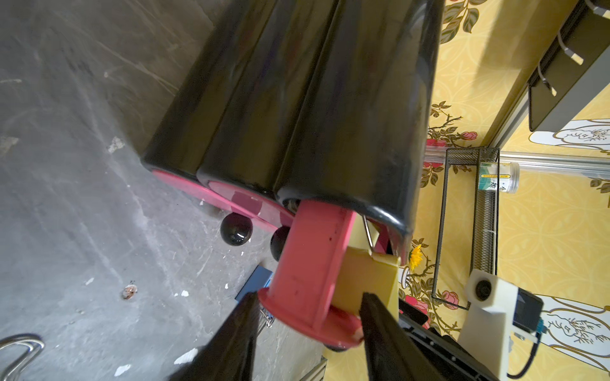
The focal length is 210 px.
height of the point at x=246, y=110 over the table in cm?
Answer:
8.8
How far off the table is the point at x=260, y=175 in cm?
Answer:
10.9
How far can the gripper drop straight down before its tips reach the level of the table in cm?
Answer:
14.8
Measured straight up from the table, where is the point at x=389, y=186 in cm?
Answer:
17.4
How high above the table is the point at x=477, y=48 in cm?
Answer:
26.5
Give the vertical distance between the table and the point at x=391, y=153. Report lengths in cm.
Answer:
17.3
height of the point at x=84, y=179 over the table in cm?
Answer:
0.0
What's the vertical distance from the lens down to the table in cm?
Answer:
18.4
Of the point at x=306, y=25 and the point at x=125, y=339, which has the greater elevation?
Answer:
point at x=306, y=25
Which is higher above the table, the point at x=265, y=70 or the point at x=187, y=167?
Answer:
point at x=265, y=70
